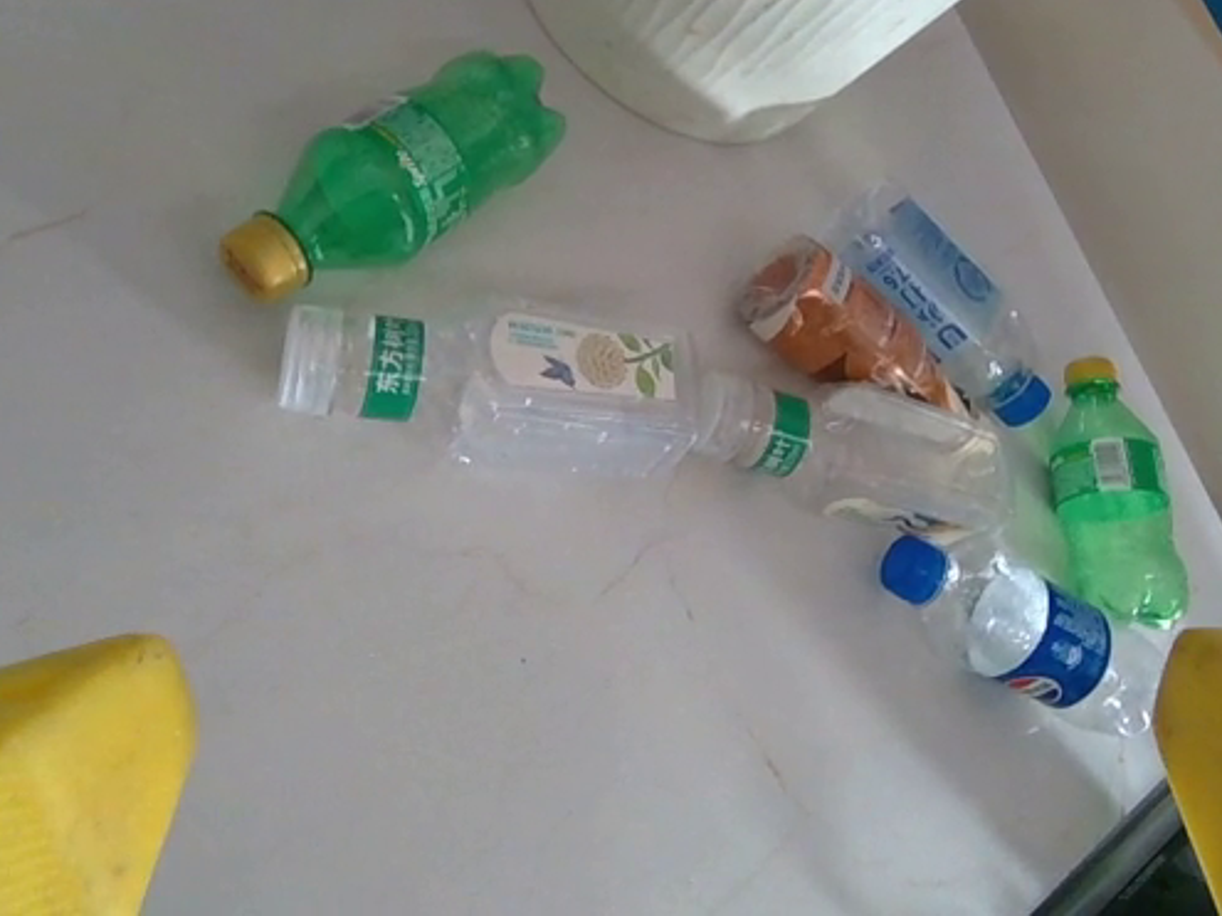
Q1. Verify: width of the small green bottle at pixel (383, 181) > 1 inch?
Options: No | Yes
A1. Yes

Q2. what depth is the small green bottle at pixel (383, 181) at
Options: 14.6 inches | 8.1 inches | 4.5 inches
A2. 14.6 inches

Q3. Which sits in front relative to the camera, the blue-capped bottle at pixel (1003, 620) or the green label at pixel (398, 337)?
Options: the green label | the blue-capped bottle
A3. the green label

